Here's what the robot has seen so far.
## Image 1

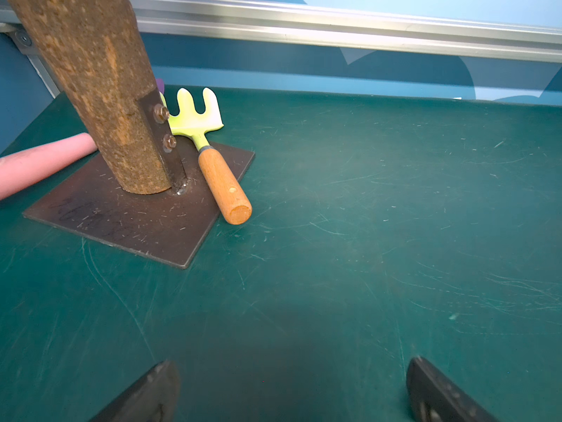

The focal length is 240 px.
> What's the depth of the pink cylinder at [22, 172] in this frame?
8.1 inches
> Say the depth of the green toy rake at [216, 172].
7.9 inches
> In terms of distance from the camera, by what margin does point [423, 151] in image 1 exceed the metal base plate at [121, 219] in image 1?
3.0 inches
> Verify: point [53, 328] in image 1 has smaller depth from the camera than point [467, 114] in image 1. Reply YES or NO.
YES
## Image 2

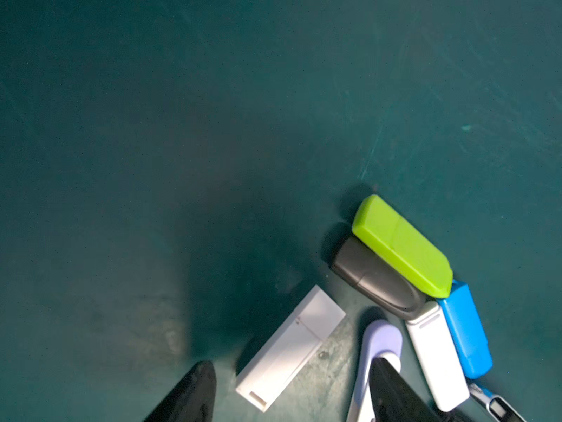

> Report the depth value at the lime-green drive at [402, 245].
3.9 inches
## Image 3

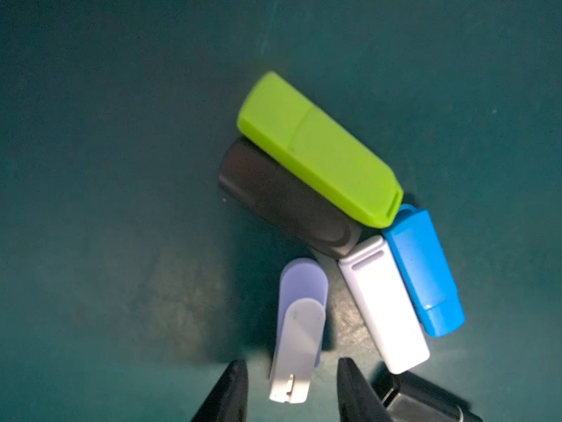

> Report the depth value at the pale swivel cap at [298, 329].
3.3 inches
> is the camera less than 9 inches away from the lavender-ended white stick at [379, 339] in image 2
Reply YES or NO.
YES
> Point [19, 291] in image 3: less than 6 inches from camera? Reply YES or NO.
YES
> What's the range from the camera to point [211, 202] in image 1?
8.2 inches
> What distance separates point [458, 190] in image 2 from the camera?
4.5 inches
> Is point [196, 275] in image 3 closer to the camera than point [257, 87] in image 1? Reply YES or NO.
YES
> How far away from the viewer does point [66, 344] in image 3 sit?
3.9 inches
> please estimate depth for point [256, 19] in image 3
3.0 inches
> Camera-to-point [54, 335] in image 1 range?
5.7 inches
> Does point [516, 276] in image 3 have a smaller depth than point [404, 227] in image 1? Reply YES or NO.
YES
